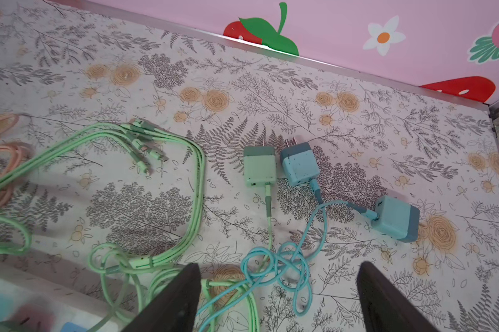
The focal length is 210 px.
> how much distance between gripper fingers and the power strip seen at (42, 307)
24.1 cm
